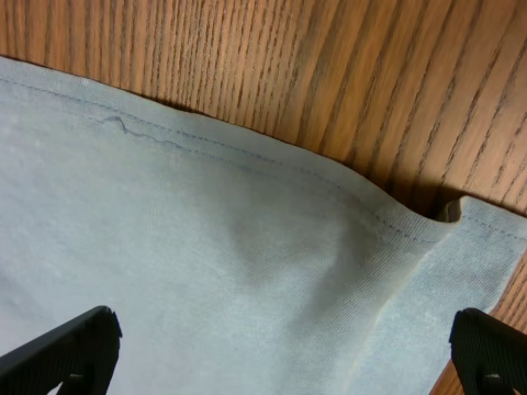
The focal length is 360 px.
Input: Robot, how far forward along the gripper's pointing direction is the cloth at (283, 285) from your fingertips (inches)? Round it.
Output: About 3 in along the axis.
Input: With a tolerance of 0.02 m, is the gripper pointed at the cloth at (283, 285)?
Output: Nope.
